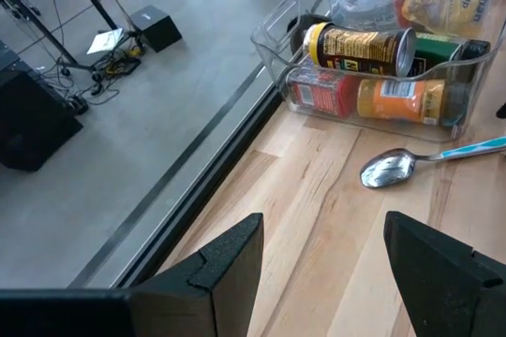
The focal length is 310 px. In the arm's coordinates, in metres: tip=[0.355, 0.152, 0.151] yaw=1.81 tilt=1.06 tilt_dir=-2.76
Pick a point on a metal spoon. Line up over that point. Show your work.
Metal spoon: pixel (389, 168)
Going straight down, the gripper lands at: (365, 329)
Gap right in the picture ≈ 0.046 m
Gap up in the picture ≈ 0.147 m
Picture right, in the arm's axes = (cos(yaw), sin(yaw)) = (cos(1.81), sin(1.81)) = (-0.237, 0.972)
Picture up, in the arm's axes = (-sin(yaw), cos(yaw)) = (-0.972, -0.237)
Move = gap right × picture right + gap up × picture up = 0.046 × (-0.237, 0.972) + 0.147 × (-0.972, -0.237) = (-0.154, 0.010) m
Target = tip + move = (0.355, 0.152) + (-0.154, 0.010) = (0.201, 0.162) m
Distance to move = √((-0.154)² + 0.010²) = 0.154 m
Lined up already (within 0.02 m)? 0.154 ≥ 0.02, so no
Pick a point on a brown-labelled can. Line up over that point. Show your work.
Brown-labelled can: pixel (347, 50)
Going straight down, the gripper lands at: (365, 329)
Gap right in the picture ≈ 0.025 m, after correcting for the viewing angle (in raw pixels, the point is left of the landing spot)
Gap up in the picture ≈ 0.252 m
Picture right, in the arm's axes = (cos(yaw), sin(yaw)) = (cos(1.81), sin(1.81)) = (-0.237, 0.972)
Picture up, in the arm's axes = (-sin(yaw), cos(yaw)) = (-0.972, -0.237)
Move = gap right × picture right + gap up × picture up = 0.025 × (-0.237, 0.972) + 0.252 × (-0.972, -0.237) = (-0.251, -0.035) m
Target = tip + move = (0.355, 0.152) + (-0.251, -0.035) = (0.104, 0.117) m
Distance to move = √((-0.251)² + (-0.035)²) = 0.253 m
Lined up already (within 0.02 m)? 0.253 ≥ 0.02, so no
